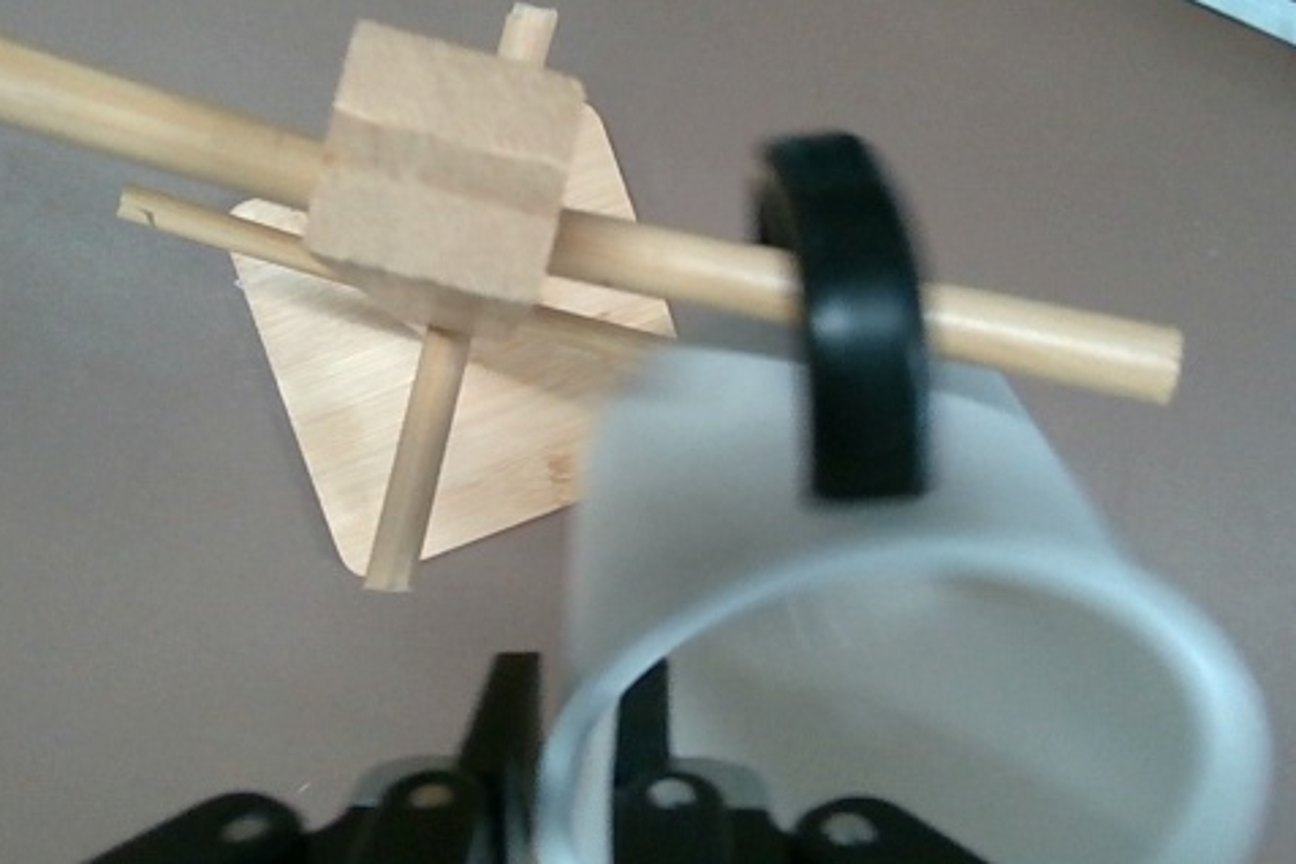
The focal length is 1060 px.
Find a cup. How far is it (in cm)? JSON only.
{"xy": [952, 653], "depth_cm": 20.4}
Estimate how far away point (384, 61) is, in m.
0.107
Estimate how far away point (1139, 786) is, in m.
0.166
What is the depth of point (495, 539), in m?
0.441
